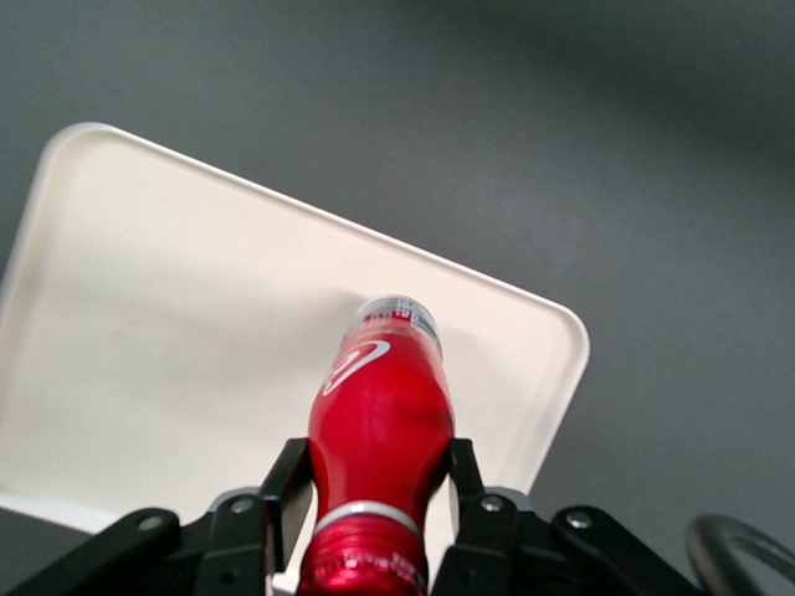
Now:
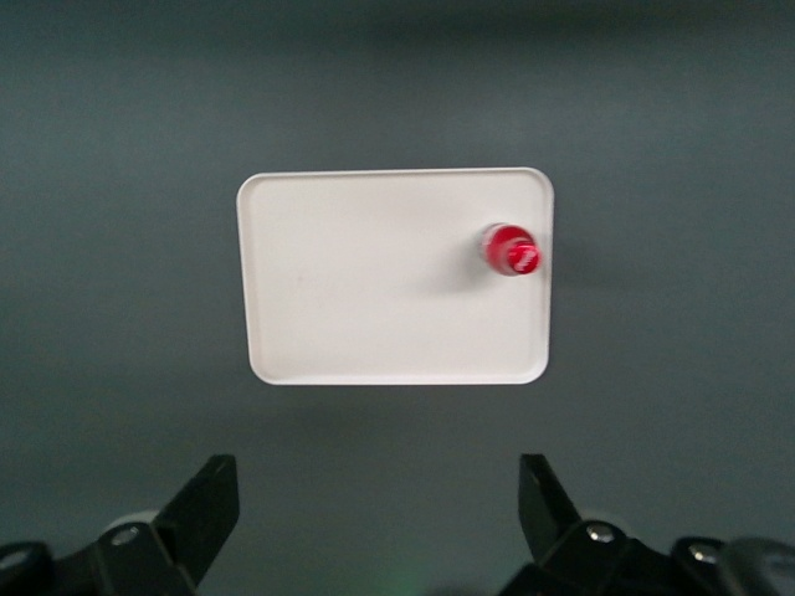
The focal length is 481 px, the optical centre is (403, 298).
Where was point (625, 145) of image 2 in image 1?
[703, 328]
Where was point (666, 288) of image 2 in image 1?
[675, 545]
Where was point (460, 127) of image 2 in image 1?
[489, 200]
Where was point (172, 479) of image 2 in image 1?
out of view
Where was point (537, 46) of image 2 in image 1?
[647, 132]
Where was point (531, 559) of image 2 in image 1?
on the gripper
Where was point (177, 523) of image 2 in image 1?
on the gripper
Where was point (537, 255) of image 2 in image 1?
hidden
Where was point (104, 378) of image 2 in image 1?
out of view
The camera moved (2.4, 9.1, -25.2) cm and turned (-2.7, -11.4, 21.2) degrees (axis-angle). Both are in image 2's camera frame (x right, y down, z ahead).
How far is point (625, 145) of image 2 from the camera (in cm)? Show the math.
In image 1: (703, 328)
Lens distortion: small
With the camera's turn undone = (703, 328) rotated by (2.7, 11.4, -21.2) degrees = (840, 160)
Disparity in x = 840 − 625 = 215 px
Pixels from centre = 840 − 403 = 437 px
Depth = (focal length × move right − pixels from centre × move ahead) / disparity = (481 × 2.4 − 437 × (-25.2)) / 215 = (1154.4 − (-11012.4)) / 215 = 12166.8 / 215 = 56.6 cm
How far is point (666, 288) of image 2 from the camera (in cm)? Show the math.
In image 1: (675, 545)
Lens distortion: small
With the camera's turn undone = (675, 545) rotated by (2.7, 11.4, -21.2) degrees = (894, 406)
Disparity in x = 894 − 666 = 228 px
Pixels from centre = 894 − 403 = 491 px
Depth = (focal length × move right − pixels from centre × move ahead) / disparity = (481 × 2.4 − 491 × (-25.2)) / 228 = (1154.4 − (-12373.2)) / 228 = 13527.6 / 228 = 59.3 cm
